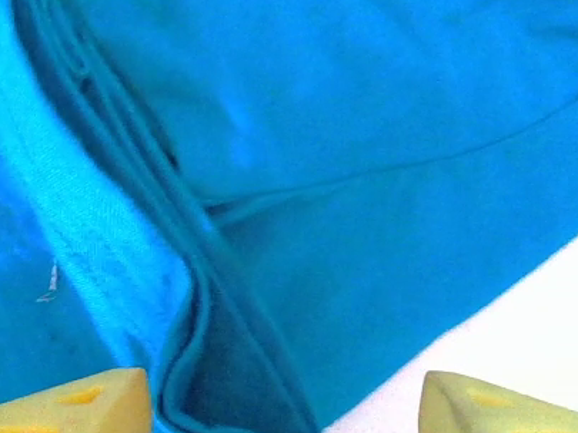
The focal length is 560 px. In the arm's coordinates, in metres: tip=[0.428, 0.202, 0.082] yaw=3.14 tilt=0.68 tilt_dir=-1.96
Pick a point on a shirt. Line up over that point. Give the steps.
Shirt: at (240, 412)
Spot straight below the gripper: (230, 362)
Error right in the picture: about 0.003 m
Error up in the picture: about -0.012 m
Picture right, in the arm's axes = (cos(yaw), sin(yaw)) = (cos(3.14), sin(3.14)) = (-1.000, 0.002)
Picture up, in the arm's axes = (-sin(yaw), cos(yaw)) = (-0.002, -1.000)
Move = error right * picture right + error up * picture up = 0.003 * (-1.000, 0.002) + (-0.012) * (-0.002, -1.000) = (-0.003, 0.012) m
Goal = tip + move = (0.428, 0.202) + (-0.003, 0.012) = (0.425, 0.214) m
Distance to move = sqrt((-0.003)^2 + 0.012^2) = 0.012 m
Already lined up (within 0.02 m)? 0.012 < 0.02, so yes
